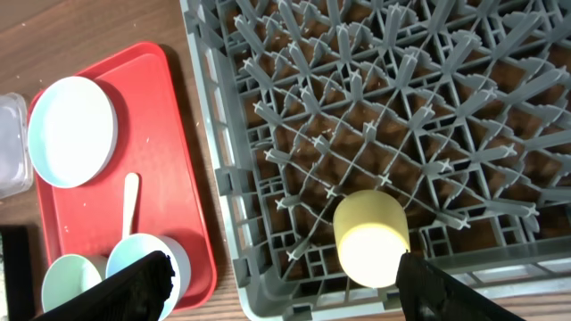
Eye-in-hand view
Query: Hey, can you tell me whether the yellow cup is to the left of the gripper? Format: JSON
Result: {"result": false}
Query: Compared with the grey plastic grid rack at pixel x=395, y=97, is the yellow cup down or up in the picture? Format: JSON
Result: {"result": "down"}
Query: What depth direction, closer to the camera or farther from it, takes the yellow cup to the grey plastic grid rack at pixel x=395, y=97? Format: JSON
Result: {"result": "farther"}
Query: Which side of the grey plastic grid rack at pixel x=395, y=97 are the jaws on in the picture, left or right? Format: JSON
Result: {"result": "left"}
